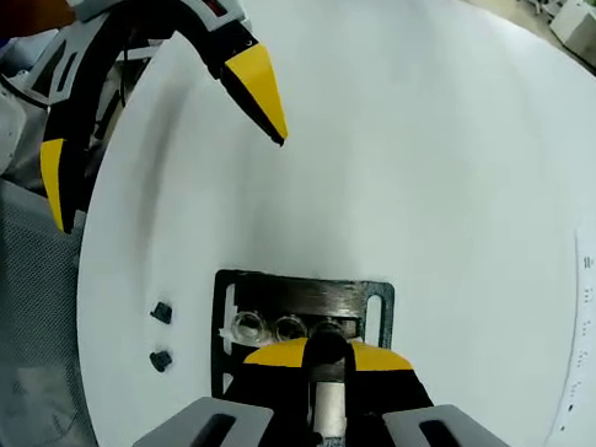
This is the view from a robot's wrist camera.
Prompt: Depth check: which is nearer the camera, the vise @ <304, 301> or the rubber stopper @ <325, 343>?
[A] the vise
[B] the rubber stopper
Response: [B] the rubber stopper

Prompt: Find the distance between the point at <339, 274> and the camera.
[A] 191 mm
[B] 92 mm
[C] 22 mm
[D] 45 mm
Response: [A] 191 mm

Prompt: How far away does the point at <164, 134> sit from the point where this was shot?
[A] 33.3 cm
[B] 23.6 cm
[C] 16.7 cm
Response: [B] 23.6 cm

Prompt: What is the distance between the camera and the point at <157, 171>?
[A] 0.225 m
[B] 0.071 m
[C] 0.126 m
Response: [A] 0.225 m

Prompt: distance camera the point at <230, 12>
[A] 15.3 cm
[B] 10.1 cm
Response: [B] 10.1 cm

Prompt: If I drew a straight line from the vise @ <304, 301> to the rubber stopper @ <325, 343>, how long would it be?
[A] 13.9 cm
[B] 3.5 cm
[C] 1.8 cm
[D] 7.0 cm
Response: [B] 3.5 cm

